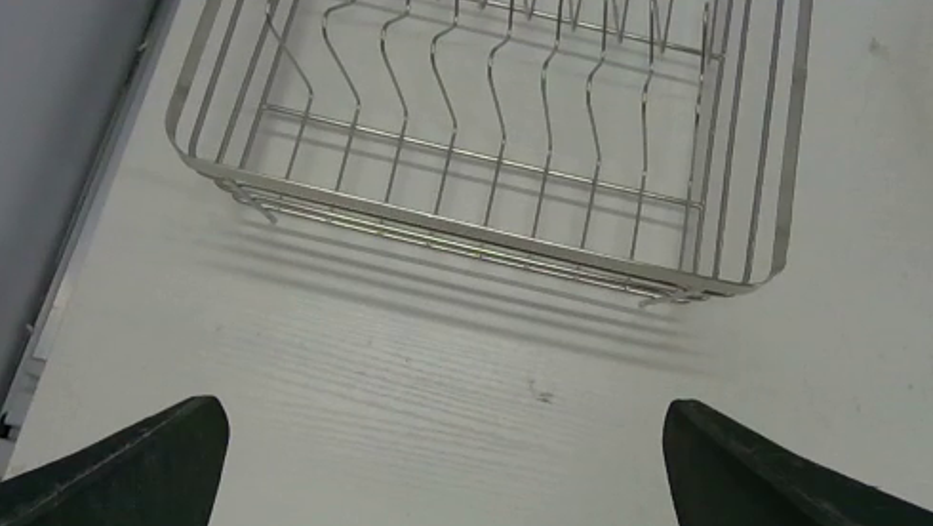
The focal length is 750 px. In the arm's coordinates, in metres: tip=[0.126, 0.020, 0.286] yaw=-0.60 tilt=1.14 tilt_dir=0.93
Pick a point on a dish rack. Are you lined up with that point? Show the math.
Dish rack: pixel (524, 61)
Where the gripper would land, going straight down: (414, 478)
Offset right in the image ≈ 0.066 m
Offset up in the image ≈ 0.272 m
Image right, in the arm's axes = (cos(yaw), sin(yaw)) = (cos(-0.60), sin(-0.60)) = (0.825, -0.565)
Image up, in the arm's axes = (-sin(yaw), cos(yaw)) = (0.565, 0.825)
Move = offset right * image right + offset up * image up = 0.066 * (0.825, -0.565) + 0.272 * (0.565, 0.825) = (0.208, 0.187) m
Goal = tip + move = (0.126, 0.020) + (0.208, 0.187) = (0.334, 0.207) m
Distance to move = sqrt(0.208^2 + 0.187^2) = 0.280 m
Lined up (within 0.02 m)? 0.280 >= 0.02, so no
